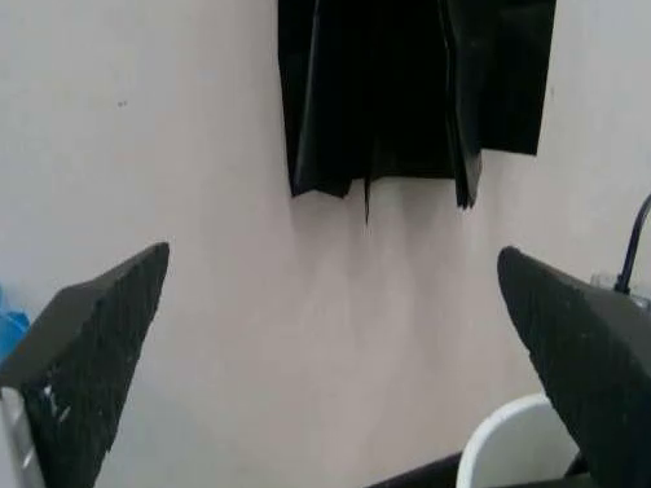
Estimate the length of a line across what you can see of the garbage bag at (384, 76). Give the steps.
True size ≈ 27.8 cm
Endpoints: (281, 76), (546, 76)
Size in the image = 546 - 281 = 265 px
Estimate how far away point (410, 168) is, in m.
0.469
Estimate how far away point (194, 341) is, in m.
0.482
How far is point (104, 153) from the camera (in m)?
0.404
